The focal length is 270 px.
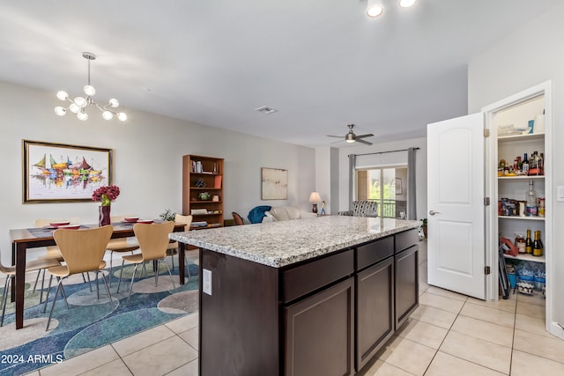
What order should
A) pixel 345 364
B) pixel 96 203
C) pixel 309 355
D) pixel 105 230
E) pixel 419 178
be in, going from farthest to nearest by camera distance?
pixel 419 178 > pixel 96 203 > pixel 105 230 > pixel 345 364 > pixel 309 355

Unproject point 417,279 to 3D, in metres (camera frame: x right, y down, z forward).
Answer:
(1.24, 0.84, 2.44)

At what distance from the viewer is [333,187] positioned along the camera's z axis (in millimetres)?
8508

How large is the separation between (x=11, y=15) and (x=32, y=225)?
280cm

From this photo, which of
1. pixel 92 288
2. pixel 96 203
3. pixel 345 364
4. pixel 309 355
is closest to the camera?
pixel 309 355

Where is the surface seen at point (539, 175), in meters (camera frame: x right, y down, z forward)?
(2.66, -0.13, 2.75)

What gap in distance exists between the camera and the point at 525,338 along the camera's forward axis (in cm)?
209

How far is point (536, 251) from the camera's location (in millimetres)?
2830

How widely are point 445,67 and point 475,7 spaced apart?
105cm

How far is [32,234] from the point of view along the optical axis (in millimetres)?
2520

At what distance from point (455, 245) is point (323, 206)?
5.38m

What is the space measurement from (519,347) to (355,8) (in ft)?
9.39

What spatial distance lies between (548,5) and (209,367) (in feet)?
11.7

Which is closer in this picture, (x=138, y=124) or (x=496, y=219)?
(x=496, y=219)

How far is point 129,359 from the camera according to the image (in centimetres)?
186

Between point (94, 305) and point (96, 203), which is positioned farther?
point (96, 203)

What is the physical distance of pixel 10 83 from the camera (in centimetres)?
352

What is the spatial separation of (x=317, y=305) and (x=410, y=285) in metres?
1.39

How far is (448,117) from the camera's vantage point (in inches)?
199

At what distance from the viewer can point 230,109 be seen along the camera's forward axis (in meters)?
4.62

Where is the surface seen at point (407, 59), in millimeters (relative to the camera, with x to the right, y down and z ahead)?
(1371, -1405, 2916)

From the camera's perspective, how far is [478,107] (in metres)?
2.93

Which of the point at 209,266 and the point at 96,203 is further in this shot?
the point at 96,203
